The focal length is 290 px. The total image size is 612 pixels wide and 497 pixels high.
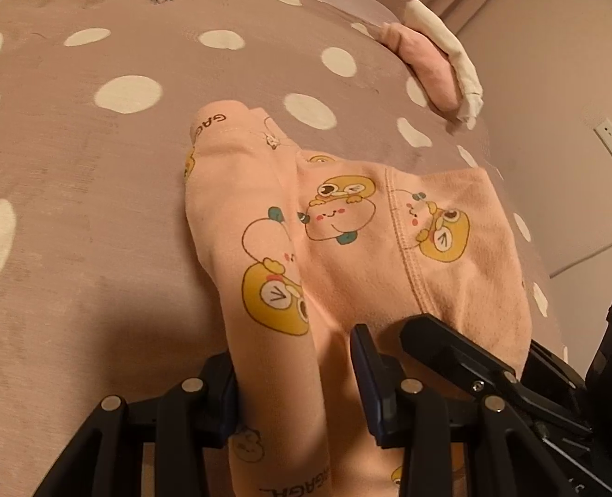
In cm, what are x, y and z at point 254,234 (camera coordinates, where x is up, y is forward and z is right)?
(0.5, 10.0, -1.8)

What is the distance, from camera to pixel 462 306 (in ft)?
0.39

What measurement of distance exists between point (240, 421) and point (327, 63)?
0.48 metres

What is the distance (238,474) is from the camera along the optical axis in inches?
2.91

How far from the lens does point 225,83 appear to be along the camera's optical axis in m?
0.26

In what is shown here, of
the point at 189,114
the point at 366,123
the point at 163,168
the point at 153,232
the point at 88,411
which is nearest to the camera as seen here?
the point at 88,411

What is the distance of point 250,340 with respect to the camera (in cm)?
8.5

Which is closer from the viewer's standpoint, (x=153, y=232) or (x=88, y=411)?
(x=88, y=411)

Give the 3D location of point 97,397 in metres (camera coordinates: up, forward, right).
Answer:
(-0.071, 0.095, -0.102)

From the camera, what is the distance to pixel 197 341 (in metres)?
0.14

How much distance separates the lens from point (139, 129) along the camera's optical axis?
0.607 feet

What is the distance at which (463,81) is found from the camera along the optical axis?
429 mm

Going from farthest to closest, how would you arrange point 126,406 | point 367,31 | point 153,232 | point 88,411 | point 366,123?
point 367,31
point 366,123
point 153,232
point 88,411
point 126,406

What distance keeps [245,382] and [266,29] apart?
473 mm

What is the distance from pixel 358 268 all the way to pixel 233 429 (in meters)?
0.09

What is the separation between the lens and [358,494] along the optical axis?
0.09 meters

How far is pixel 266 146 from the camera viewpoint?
0.13 meters

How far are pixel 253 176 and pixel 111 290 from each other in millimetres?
98

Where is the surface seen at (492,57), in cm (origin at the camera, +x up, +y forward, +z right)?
(90.2, 87.6, 85.6)

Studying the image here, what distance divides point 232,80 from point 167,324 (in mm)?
267

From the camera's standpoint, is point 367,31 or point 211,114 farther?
point 367,31

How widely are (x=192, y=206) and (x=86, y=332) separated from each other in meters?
0.09

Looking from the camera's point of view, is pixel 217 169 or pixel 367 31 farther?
pixel 367 31
